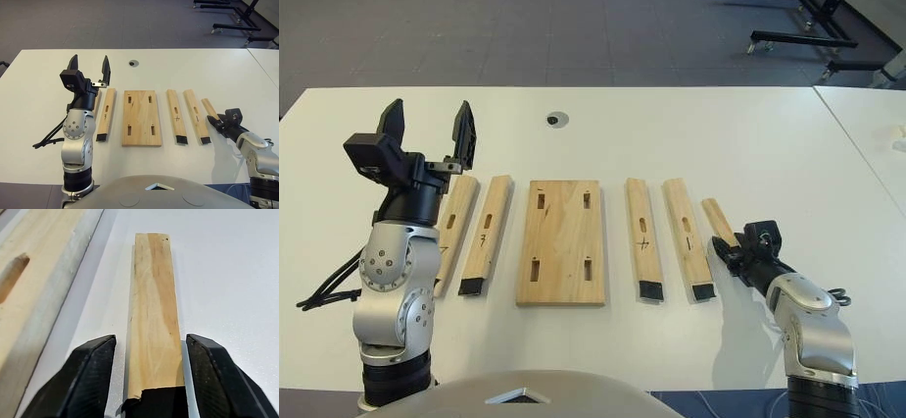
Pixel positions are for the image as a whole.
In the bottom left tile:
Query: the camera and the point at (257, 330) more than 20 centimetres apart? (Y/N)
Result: N
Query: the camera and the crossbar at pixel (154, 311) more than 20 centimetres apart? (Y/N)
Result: N
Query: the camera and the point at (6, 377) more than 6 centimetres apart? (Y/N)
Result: Y
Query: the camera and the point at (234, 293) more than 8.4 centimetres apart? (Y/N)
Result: Y
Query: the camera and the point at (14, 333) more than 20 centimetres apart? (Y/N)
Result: N
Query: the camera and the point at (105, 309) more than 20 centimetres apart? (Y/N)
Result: N
